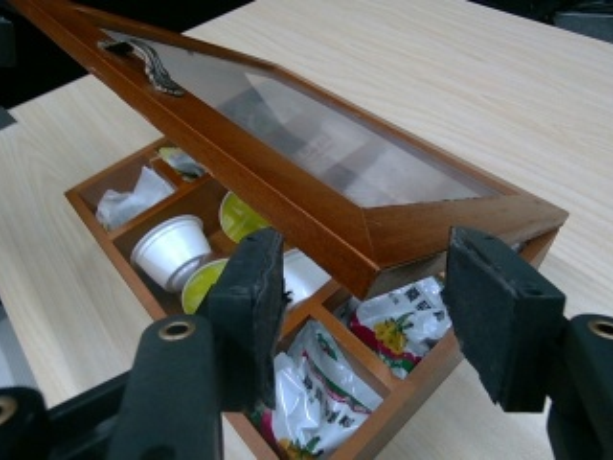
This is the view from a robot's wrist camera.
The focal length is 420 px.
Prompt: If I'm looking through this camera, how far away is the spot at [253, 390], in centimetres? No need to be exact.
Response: 7 cm

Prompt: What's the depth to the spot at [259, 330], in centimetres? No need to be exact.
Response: 7 cm

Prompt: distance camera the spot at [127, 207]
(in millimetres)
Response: 306 mm

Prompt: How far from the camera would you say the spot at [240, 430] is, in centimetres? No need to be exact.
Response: 18 cm

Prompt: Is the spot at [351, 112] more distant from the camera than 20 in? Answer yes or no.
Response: No

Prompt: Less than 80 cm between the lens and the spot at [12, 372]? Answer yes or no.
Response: Yes

